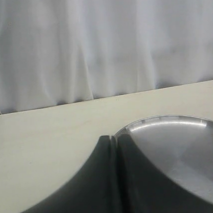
Prompt: Is the white curtain @ (120, 39) or is the spot at (35, 141) the farther one from the camera?
Response: The white curtain @ (120, 39)

Prompt: Depth reading at the spot at (199, 120)?
Response: 511 millimeters

Prompt: How far away from the viewer does the spot at (211, 86) sit?
Response: 697 millimeters

Prompt: Looking at this photo, what's the depth of the spot at (161, 197)?
Response: 66 millimeters

Prompt: Given the spot at (0, 146) and the spot at (114, 112), return the one farther from the camera.
Response: The spot at (114, 112)

Prompt: Depth of the spot at (182, 19) from the viewer?
Response: 641 millimeters

